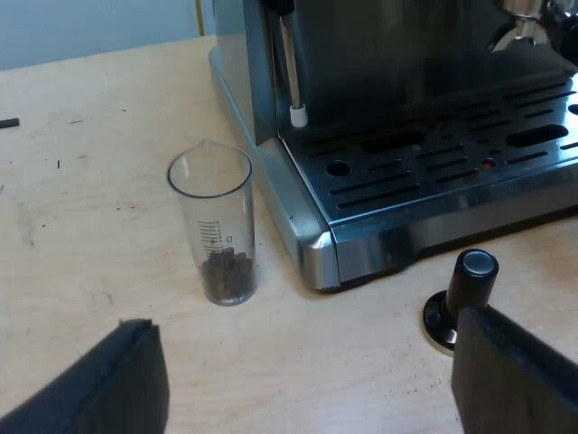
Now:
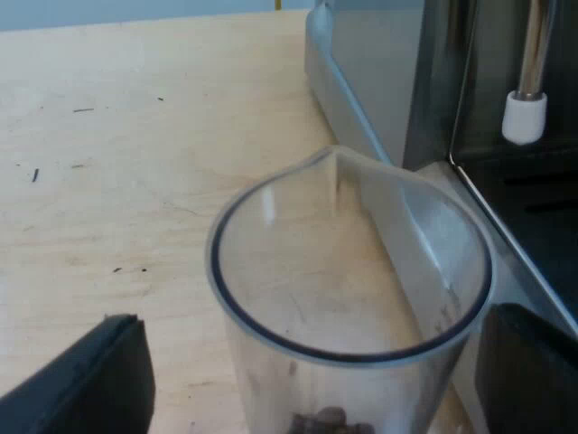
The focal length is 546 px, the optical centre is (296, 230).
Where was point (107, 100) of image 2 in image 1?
[90, 114]
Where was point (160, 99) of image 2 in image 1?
[124, 110]
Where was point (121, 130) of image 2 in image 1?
[103, 132]
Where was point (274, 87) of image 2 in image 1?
[195, 96]
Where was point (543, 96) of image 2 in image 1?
[303, 105]
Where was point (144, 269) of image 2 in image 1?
[132, 207]
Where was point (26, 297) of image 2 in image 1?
[73, 226]
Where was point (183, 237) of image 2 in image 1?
[151, 189]
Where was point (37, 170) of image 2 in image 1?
[58, 161]
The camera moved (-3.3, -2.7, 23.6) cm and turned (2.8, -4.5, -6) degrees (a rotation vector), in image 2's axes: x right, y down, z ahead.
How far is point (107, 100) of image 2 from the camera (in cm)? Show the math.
Match in image 1: (90, 114)
Lens distortion: small
Corrected for the turn = (90, 114) rotated by (-2.8, 4.5, 6) degrees = (151, 126)
Disparity in x = 151 - 107 = 44 px
Pixels from centre = 151 - 296 = -145 px
Depth = (focal length * move right - pixels from centre * move ahead) / disparity = (546 * (-3.3) - (-145) * 23.6) / 44 = (-1801.8 - (-3422)) / 44 = 1620.2 / 44 = 36.8 cm
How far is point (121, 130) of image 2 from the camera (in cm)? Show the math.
Match in image 1: (103, 132)
Lens distortion: small
Corrected for the turn = (103, 132) rotated by (-2.8, 4.5, 6) degrees = (161, 144)
Disparity in x = 161 - 121 = 40 px
Pixels from centre = 161 - 296 = -135 px
Depth = (focal length * move right - pixels from centre * move ahead) / disparity = (546 * (-3.3) - (-135) * 23.6) / 40 = (-1801.8 - (-3186)) / 40 = 1384.2 / 40 = 34.6 cm
